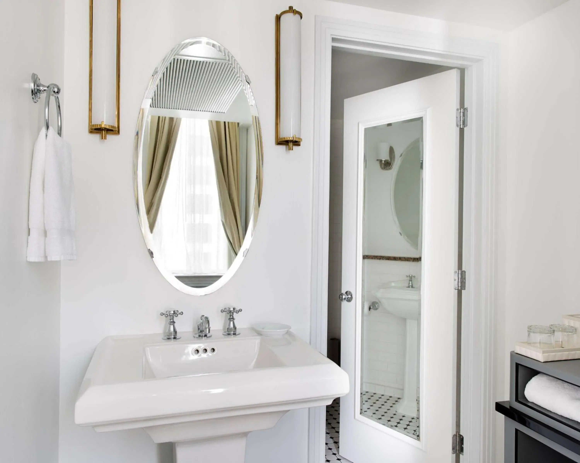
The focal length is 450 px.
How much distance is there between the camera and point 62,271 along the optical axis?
163cm

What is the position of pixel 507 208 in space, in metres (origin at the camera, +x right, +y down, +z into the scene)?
(1.09, -0.12, 2.24)

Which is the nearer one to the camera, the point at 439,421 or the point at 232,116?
the point at 232,116

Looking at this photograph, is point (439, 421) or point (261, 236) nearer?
point (261, 236)

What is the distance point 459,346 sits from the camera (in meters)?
2.36

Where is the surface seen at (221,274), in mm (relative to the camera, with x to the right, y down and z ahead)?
(-276, 172, 1803)

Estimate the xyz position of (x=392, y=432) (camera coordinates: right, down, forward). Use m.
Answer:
(0.54, 1.07, 2.37)

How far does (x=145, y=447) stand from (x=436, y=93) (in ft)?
6.84

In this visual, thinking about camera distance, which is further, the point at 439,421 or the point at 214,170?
the point at 439,421

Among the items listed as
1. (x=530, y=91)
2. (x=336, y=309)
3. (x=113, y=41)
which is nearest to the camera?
(x=113, y=41)

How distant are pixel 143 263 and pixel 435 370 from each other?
5.01ft

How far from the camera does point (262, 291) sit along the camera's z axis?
1.86 m

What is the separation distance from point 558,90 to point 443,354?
1.33 metres

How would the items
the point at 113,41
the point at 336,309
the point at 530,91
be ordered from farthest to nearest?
the point at 336,309 → the point at 530,91 → the point at 113,41

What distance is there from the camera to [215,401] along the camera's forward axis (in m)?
1.21

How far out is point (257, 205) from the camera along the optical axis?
1.85 metres

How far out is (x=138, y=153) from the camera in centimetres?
170

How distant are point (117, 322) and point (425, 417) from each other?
1602 mm

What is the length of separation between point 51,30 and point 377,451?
2.40 meters

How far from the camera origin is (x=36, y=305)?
127 centimetres

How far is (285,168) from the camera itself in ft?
6.22

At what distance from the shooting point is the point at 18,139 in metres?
1.13

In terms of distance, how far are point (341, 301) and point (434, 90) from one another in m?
1.26
